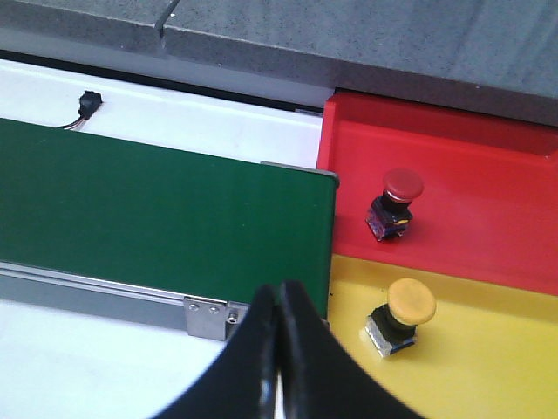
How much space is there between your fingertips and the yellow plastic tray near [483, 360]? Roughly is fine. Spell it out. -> Thirty-five centimetres.
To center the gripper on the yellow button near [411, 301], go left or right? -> Right.
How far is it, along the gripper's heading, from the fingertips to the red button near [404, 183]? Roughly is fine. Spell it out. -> Twenty-nine centimetres.
